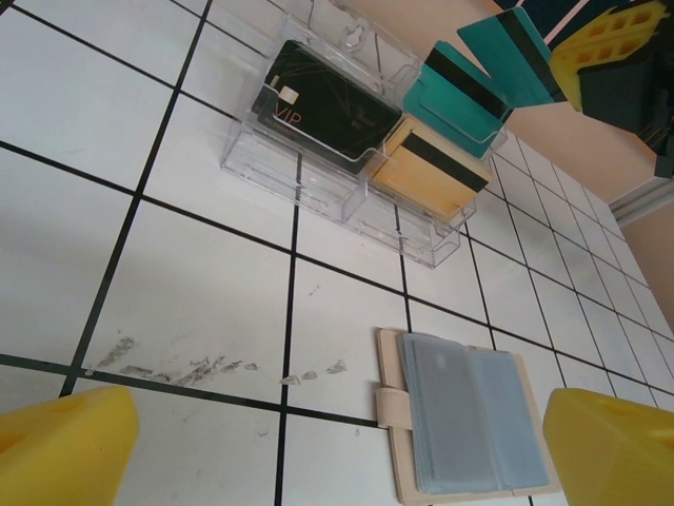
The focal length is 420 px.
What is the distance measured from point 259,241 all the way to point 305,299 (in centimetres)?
4.7

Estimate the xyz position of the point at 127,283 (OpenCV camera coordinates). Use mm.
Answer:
(-101, 13, 203)

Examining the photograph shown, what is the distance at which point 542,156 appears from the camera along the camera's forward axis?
74.2 centimetres

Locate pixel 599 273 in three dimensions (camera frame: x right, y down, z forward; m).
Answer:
(0.385, 0.026, 0.601)

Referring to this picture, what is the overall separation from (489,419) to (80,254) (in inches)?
10.96

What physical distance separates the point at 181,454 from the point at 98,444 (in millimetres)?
112

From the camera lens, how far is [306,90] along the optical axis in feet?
0.882

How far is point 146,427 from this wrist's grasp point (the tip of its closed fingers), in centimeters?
12.4

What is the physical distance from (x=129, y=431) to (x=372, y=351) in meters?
0.196

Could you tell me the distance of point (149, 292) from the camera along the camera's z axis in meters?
0.207

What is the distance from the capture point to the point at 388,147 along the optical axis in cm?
30.5

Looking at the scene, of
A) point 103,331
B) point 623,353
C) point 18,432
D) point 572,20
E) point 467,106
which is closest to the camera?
point 18,432

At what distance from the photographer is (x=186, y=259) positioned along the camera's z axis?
228mm

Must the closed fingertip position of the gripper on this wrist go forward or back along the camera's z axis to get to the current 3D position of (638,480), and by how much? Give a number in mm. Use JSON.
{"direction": "back", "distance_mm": 27}

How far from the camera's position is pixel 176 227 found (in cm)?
23.4

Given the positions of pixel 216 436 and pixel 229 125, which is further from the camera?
pixel 229 125

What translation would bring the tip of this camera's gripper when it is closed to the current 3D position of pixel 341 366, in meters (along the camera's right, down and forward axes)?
(0.003, 0.033, 0.159)

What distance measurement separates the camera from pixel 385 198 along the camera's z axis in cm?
36.9

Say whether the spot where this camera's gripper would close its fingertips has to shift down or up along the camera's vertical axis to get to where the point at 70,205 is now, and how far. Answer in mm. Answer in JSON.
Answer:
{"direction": "up", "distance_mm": 59}

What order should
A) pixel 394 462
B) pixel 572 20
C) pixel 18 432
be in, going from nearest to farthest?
pixel 18 432, pixel 394 462, pixel 572 20

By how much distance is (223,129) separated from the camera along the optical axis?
29.4cm

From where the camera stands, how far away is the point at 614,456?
0.236 ft

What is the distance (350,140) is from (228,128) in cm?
8.8

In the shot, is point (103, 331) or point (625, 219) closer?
point (103, 331)

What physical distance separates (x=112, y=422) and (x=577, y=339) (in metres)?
0.489

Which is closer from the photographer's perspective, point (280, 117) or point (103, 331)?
point (103, 331)

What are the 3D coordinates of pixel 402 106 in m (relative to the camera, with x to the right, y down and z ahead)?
(0.051, -0.112, 0.314)
